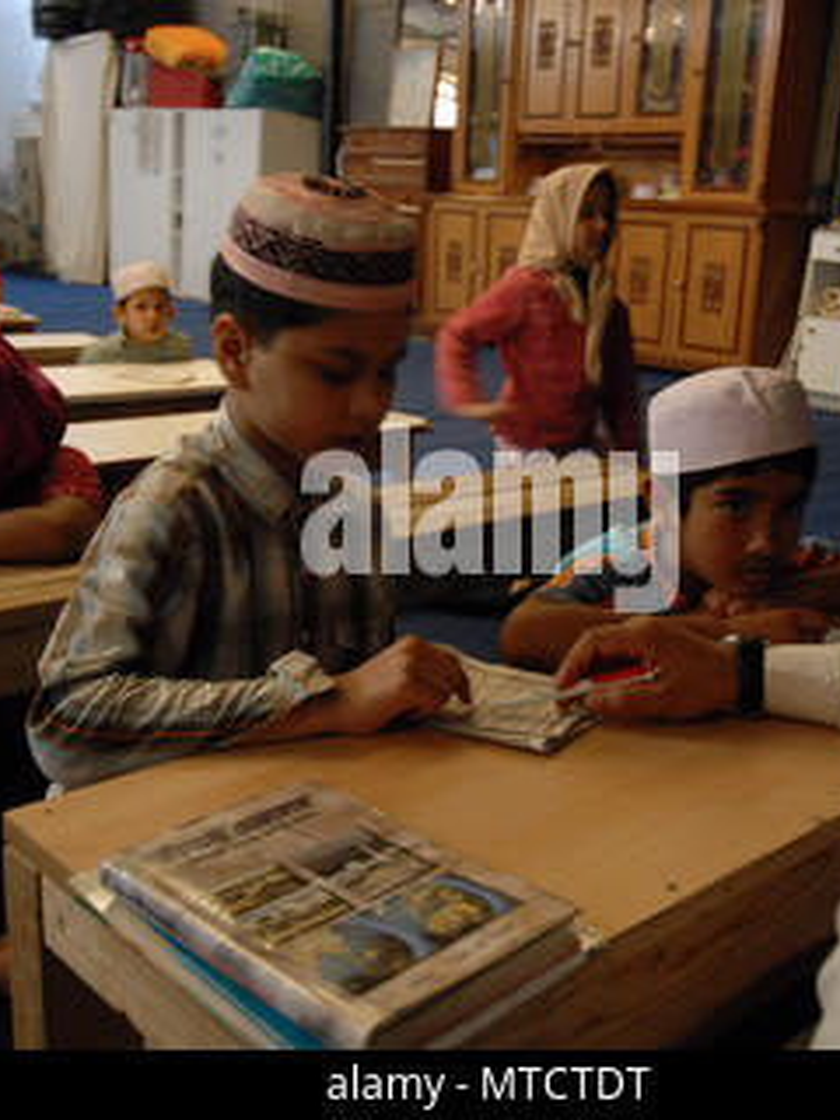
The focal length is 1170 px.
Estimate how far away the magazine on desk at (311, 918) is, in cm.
80.0
